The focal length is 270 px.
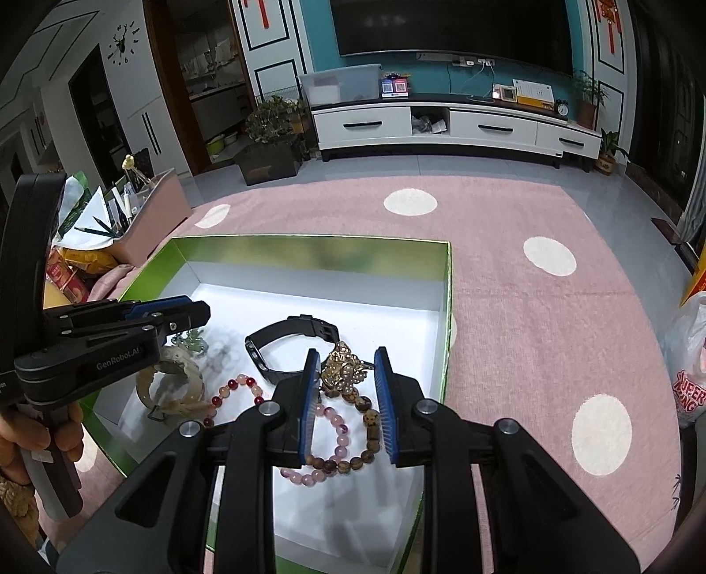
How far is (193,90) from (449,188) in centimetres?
381.9

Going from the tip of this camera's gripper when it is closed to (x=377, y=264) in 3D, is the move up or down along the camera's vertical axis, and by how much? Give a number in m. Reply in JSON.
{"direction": "up", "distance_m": 0.053}

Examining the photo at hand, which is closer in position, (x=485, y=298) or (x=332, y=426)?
(x=332, y=426)

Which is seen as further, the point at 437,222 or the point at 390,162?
the point at 390,162

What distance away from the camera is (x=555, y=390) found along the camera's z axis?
15.0 cm

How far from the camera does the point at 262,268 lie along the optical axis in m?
0.238

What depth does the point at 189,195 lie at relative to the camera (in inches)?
71.70

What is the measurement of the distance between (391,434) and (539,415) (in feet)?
0.498

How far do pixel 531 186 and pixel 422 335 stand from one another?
32.8cm

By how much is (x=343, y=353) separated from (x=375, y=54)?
1941 mm

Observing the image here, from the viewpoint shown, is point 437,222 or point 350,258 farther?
point 437,222

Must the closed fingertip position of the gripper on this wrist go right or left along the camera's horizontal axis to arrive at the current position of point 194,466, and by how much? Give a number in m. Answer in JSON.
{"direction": "left", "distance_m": 0.039}

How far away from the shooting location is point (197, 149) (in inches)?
83.60

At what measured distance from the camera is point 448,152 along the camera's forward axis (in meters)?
1.497

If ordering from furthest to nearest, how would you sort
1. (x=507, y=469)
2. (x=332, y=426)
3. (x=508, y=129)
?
(x=508, y=129), (x=332, y=426), (x=507, y=469)

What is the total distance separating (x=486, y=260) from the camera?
254 mm

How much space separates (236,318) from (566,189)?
174.9 centimetres

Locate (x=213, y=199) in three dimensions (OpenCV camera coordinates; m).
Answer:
(-0.919, -0.594, 1.613)

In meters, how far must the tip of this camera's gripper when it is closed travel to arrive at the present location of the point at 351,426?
0.067

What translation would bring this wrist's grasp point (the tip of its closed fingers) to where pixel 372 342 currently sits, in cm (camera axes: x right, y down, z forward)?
(1.7, 0.7, 8.0)

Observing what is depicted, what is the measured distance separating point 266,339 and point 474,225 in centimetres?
26.0

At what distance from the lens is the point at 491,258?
255 mm

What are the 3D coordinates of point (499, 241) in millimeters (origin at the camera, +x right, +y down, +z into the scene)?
(169, -52, 270)

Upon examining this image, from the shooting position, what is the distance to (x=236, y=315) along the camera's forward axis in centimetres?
25.0

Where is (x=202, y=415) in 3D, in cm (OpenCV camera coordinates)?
(-11.7, 10.3, 17.7)

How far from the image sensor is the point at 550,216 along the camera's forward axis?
0.953 ft

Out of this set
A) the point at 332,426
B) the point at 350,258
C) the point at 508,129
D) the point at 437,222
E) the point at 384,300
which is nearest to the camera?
the point at 332,426
